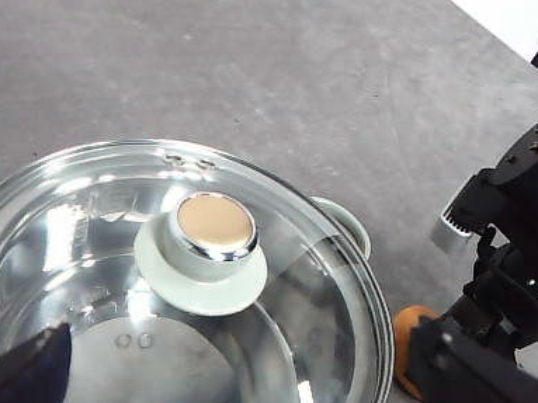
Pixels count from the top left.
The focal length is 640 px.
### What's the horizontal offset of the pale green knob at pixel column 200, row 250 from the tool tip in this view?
2.0 cm left

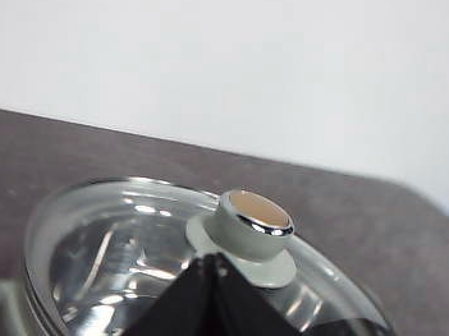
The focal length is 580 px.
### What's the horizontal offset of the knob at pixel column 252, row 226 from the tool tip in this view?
2.3 cm right

